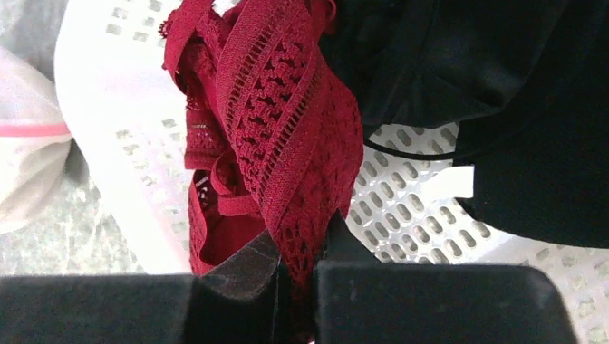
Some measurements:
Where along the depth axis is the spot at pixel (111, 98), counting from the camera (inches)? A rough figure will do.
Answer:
8
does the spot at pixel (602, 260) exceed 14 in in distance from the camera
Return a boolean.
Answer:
False
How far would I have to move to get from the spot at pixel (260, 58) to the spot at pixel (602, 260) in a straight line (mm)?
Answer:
186
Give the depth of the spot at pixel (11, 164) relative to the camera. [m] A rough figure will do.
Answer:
0.35
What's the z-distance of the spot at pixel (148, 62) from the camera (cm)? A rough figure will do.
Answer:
21
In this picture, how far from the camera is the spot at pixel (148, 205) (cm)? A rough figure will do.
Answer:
21
